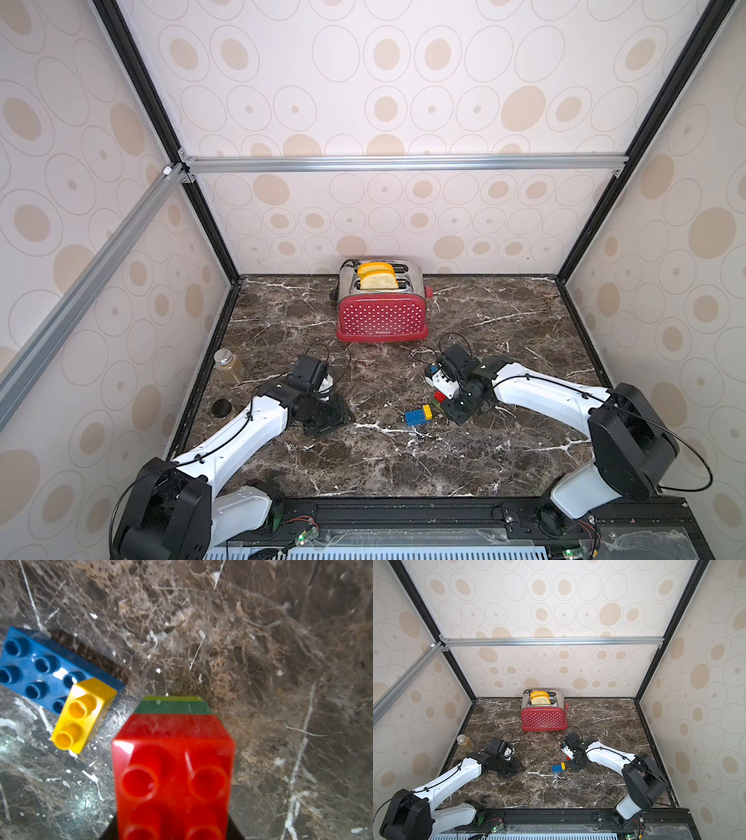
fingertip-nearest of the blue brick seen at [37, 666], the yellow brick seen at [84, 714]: the yellow brick
